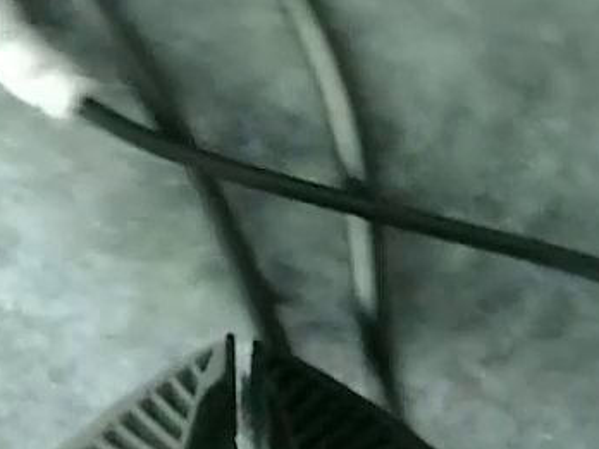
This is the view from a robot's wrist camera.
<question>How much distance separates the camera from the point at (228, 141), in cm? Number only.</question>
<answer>11.4</answer>
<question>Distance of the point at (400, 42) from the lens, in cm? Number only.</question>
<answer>10.6</answer>
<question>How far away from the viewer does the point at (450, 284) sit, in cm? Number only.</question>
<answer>11.2</answer>
